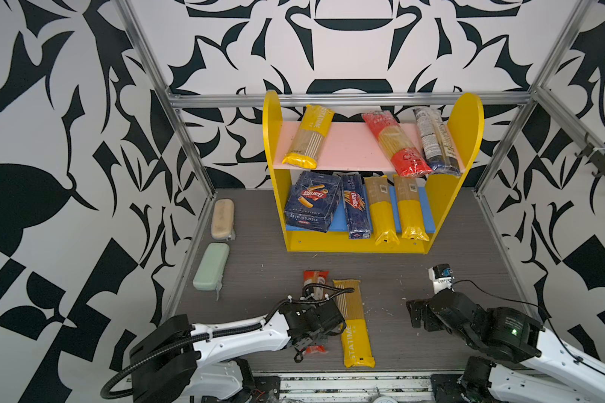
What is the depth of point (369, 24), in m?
0.80
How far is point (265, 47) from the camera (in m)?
0.84
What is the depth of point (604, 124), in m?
0.71
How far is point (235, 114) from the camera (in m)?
1.00
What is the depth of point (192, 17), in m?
0.78
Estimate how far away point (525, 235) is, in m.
1.00
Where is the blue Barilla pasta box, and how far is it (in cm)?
(311, 200), 91.7 cm
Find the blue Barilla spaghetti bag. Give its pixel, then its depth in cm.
(357, 209), 92.7 cm
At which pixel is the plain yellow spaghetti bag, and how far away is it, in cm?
(379, 191), 99.1 cm
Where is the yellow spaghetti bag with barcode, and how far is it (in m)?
(406, 187), 1.004 m
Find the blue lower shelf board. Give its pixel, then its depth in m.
(428, 195), 0.989 m
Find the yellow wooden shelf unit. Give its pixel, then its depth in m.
(352, 200), 0.944 m
